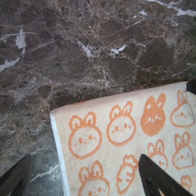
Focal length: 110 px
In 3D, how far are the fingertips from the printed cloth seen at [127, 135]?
Approximately 0.108 m.
